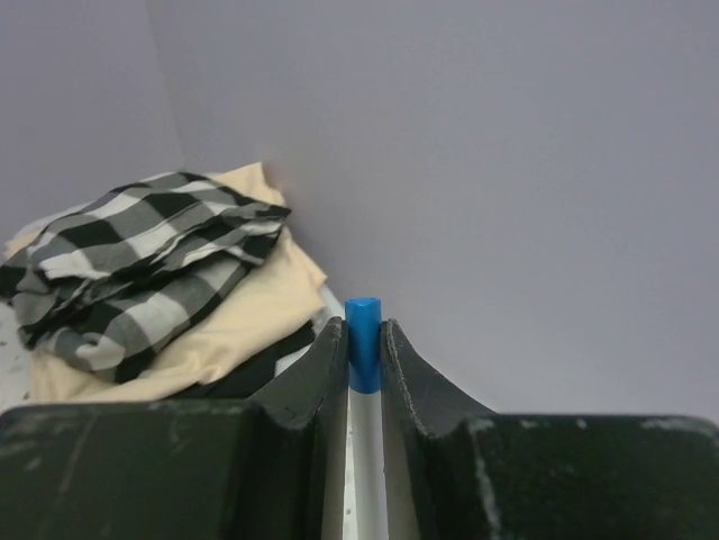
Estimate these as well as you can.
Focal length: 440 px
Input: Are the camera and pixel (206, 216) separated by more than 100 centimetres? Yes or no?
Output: no
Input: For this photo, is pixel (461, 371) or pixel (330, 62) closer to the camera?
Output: pixel (330, 62)
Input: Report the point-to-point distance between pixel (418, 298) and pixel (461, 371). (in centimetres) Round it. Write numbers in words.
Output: ten centimetres
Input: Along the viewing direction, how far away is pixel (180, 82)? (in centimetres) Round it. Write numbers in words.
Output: sixty-one centimetres
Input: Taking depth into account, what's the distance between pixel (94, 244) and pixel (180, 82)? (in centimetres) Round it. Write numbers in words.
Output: thirty-four centimetres
